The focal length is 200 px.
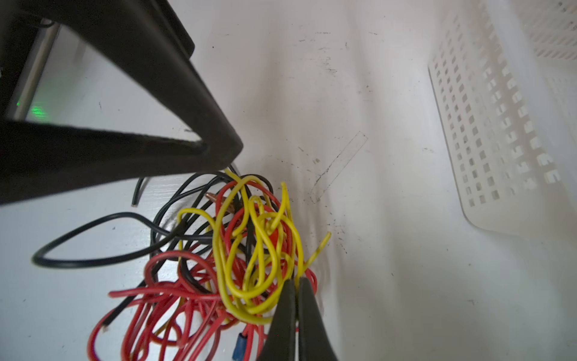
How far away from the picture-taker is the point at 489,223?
170 mm

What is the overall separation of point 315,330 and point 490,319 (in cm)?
20.6

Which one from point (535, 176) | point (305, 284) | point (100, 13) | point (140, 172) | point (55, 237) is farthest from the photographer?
point (55, 237)

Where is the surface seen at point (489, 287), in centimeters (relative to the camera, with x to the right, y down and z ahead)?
(17.4, 9.5, 18.1)

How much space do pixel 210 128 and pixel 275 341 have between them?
63mm

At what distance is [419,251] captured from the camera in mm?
184

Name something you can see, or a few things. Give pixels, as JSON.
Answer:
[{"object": "yellow cable", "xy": [218, 259]}, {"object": "blue connector", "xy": [239, 347]}]

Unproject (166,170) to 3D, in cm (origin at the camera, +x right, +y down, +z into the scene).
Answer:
(-4.4, -0.1, 6.9)

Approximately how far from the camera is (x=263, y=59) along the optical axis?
0.761 feet

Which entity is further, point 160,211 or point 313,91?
point 313,91

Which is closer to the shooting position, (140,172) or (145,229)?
(140,172)

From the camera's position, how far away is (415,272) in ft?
0.59

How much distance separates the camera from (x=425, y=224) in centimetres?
19.3

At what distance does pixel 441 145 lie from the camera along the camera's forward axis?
0.22 metres

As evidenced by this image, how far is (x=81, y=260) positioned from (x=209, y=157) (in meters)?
0.17

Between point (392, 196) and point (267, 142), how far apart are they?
13.2 centimetres

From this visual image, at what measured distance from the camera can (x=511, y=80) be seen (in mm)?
133

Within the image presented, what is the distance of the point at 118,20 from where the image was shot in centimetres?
3.7
